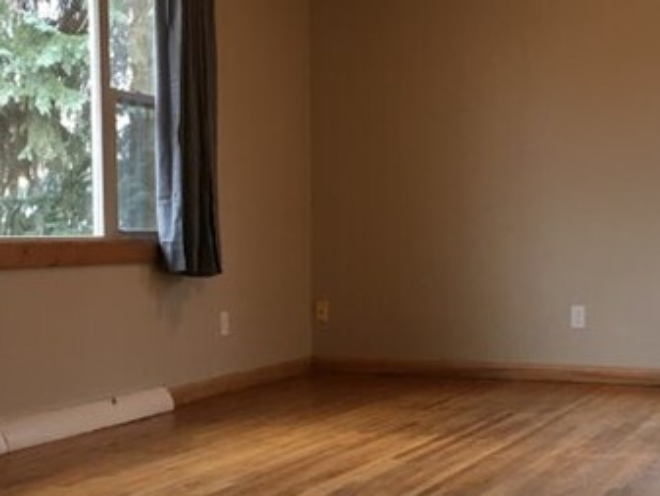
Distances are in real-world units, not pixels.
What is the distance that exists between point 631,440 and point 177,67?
98.8 inches

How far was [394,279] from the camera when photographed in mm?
6777

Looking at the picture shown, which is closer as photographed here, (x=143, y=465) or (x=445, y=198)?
(x=143, y=465)

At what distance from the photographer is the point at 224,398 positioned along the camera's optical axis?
5807mm

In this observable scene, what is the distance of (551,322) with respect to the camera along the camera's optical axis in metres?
6.43

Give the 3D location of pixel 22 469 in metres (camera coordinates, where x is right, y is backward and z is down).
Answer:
(-1.05, -4.07, 0.76)

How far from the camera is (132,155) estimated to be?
5.37m

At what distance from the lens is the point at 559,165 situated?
643cm

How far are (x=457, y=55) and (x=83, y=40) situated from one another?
7.64 feet

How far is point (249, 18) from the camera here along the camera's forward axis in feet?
20.7

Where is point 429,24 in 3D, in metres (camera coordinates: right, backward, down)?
(0.55, -6.71, -1.22)

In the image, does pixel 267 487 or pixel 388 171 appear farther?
pixel 388 171

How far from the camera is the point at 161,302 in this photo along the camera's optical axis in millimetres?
5470

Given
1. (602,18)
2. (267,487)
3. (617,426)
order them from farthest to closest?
(602,18), (617,426), (267,487)

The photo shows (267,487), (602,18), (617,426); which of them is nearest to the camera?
(267,487)

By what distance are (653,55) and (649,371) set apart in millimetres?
1619

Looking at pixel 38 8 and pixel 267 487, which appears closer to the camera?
pixel 267 487

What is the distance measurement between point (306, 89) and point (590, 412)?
2660mm

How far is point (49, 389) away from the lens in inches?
187

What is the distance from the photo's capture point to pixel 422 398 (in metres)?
5.75

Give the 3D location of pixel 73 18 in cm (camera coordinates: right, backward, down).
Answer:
(-105, -505, -94)

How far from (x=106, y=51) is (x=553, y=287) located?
2.69 meters

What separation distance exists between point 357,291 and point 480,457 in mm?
2765
